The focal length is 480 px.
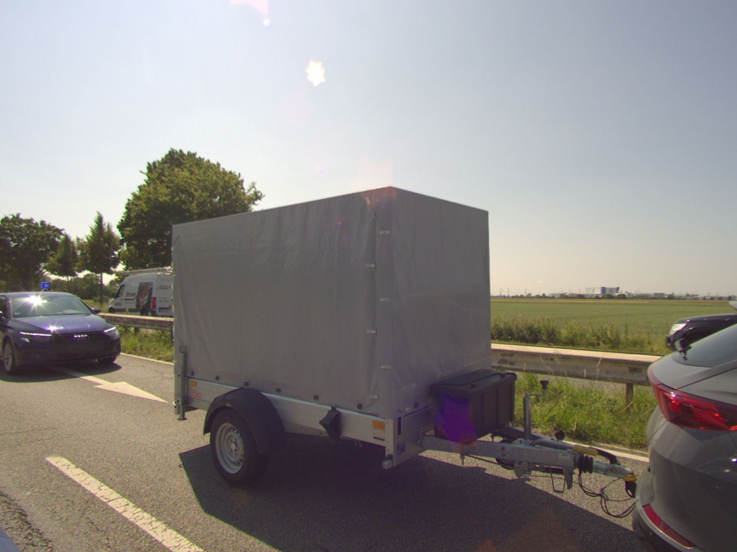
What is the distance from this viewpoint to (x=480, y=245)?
374 cm

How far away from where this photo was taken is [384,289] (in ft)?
9.44

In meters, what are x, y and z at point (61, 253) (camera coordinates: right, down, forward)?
(-38.35, -2.77, 59.22)

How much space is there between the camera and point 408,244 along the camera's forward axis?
2966mm

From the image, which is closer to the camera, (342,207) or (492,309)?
(342,207)

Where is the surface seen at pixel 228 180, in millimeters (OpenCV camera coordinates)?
(-9732, -6481, 33348)

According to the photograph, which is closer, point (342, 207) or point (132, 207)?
point (342, 207)

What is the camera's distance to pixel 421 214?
3.11 m

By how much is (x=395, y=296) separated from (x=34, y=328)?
316 inches

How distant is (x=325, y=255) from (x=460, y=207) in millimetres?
1064

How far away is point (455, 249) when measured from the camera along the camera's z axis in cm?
344

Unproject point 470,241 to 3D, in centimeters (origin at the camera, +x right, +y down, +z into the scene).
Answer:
(77, -25, 364)

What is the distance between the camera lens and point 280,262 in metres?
3.53

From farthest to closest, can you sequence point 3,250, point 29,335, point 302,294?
point 3,250, point 29,335, point 302,294

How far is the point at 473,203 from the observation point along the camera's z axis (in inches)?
144

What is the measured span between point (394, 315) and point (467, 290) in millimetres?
952

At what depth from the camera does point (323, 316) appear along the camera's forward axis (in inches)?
125

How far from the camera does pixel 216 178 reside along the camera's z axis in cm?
3407

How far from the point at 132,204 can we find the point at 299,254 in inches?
1484

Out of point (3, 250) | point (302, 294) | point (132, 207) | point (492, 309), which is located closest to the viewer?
point (302, 294)

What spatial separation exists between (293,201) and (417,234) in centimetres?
94

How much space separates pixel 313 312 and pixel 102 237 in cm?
5701
